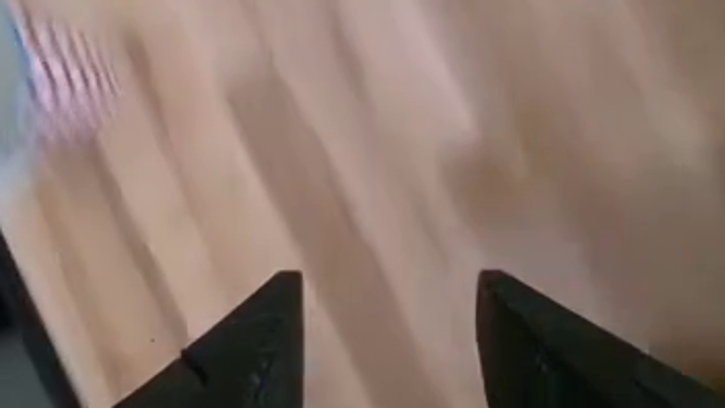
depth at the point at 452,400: 15.8 inches
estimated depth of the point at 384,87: 15.4 inches
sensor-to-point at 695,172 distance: 14.4 inches
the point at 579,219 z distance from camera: 14.9 inches
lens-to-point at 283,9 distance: 15.6 inches
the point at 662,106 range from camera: 14.4 inches
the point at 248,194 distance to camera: 16.1 inches
